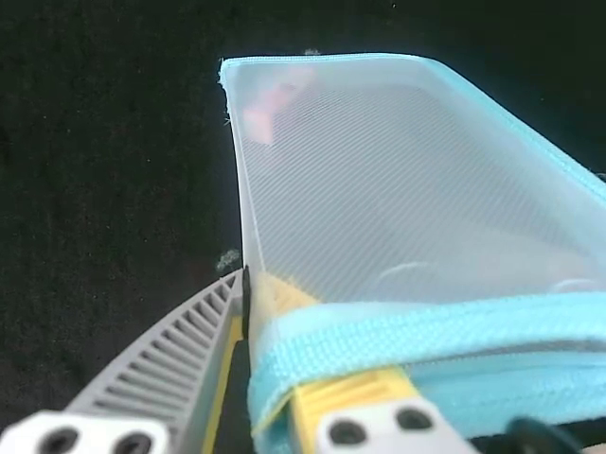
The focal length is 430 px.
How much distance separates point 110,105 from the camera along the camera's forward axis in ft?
0.98

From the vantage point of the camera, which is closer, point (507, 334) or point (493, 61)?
point (507, 334)

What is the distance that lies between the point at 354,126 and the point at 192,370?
0.20m

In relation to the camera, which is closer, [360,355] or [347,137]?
[360,355]

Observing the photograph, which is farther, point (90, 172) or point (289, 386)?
point (90, 172)

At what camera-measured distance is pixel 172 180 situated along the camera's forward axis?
29.5cm

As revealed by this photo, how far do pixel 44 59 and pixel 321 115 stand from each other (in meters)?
0.20

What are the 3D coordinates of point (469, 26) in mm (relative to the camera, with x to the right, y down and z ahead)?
(116, -141, 298)

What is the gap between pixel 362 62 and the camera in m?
0.30

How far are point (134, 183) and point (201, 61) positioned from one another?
0.10 metres

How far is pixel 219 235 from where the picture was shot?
29.1 centimetres

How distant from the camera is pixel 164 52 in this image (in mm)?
303

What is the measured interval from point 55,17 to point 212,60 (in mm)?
121

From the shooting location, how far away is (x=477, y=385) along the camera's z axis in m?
0.12

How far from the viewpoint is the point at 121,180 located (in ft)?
0.97

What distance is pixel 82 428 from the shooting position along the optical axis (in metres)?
0.07

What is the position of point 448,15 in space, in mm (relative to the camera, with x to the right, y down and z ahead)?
(102, -149, 300)

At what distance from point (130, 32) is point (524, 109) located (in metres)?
0.28

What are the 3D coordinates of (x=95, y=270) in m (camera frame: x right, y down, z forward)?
(-0.140, 0.028, 0.291)

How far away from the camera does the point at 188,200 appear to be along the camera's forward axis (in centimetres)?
29.3

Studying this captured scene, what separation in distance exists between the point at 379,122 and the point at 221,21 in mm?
139
